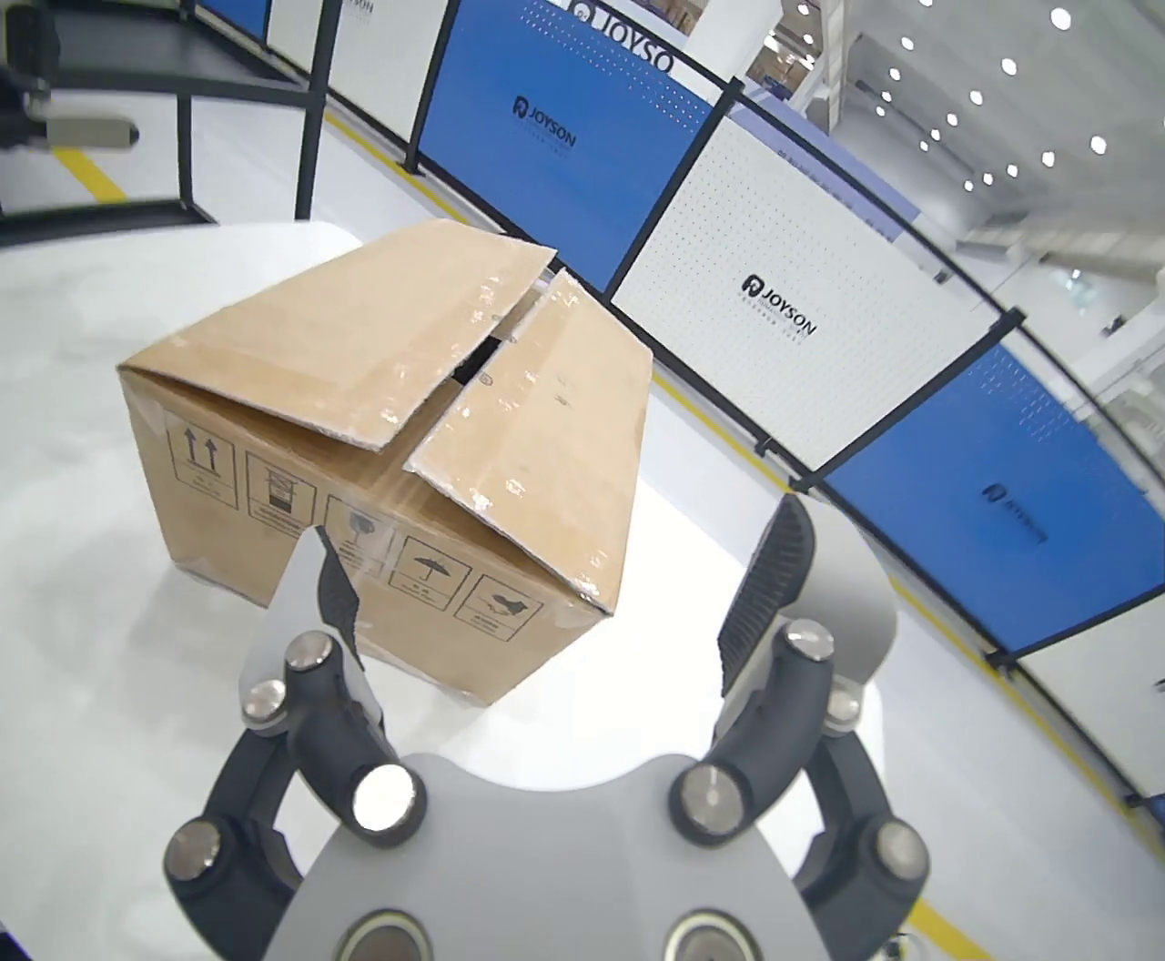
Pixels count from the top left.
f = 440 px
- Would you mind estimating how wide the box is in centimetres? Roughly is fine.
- about 35 cm
